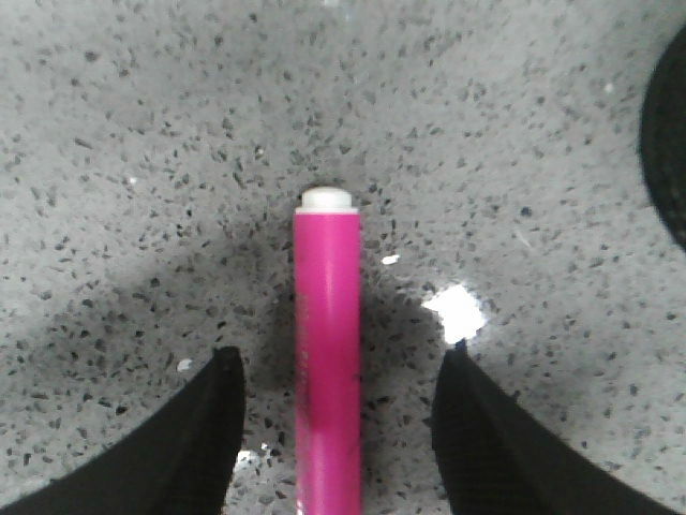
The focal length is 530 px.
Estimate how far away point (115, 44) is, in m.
0.132
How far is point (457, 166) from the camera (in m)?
0.136
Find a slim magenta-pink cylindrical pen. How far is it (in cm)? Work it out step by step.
Location: (327, 219)
Edges: (296, 351), (359, 351)
Span in the image = 359 - 296 = 63 px
True span ≈ 1.5 cm
Distance = focal length × true span / span in the image = 530 × 1.5 / 63 = 12.6 cm
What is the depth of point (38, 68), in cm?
13.1
